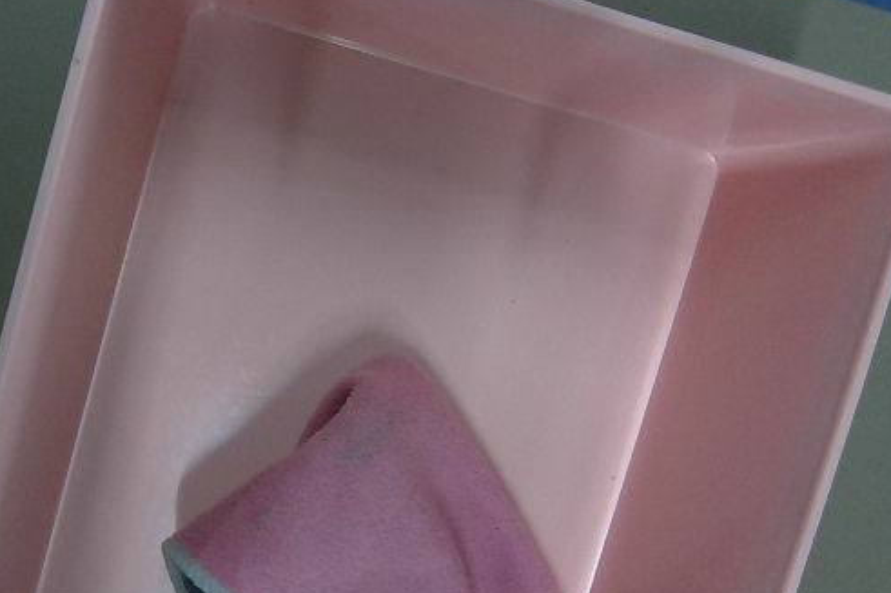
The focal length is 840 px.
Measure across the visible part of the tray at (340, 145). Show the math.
Actual size: about 24.3 cm
Edges: (17, 282), (826, 490)
Apparent size = sqrt((826 - 17)^2 + (490 - 282)^2) = 835 px
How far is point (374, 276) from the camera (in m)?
0.338
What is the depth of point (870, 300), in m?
0.251
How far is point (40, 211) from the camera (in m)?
0.229
